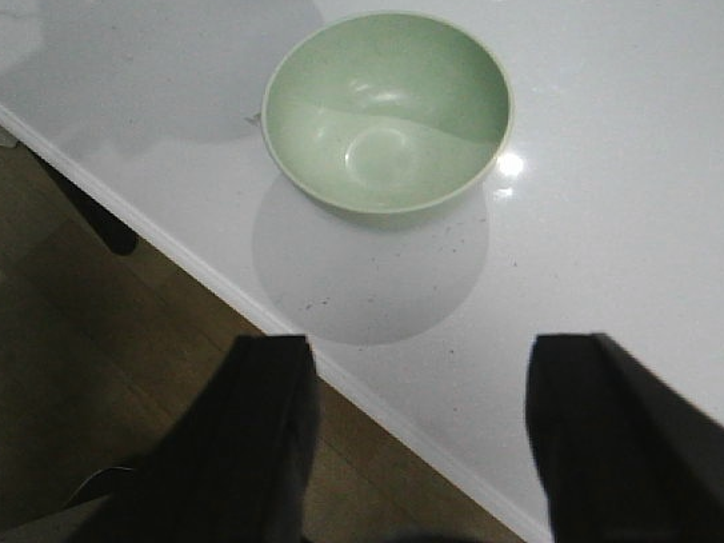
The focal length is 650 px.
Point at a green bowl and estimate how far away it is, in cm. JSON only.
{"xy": [388, 108], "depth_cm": 40.2}
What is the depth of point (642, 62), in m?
0.436
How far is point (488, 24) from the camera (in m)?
0.454
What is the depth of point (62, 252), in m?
1.202
